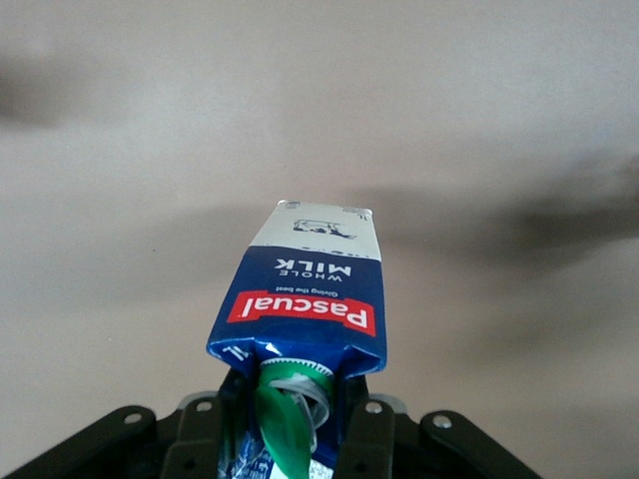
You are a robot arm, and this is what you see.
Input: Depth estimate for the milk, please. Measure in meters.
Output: 0.151
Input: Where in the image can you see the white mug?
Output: White mug not found
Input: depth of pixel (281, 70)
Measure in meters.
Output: 0.445
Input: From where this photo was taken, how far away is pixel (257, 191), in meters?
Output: 0.485
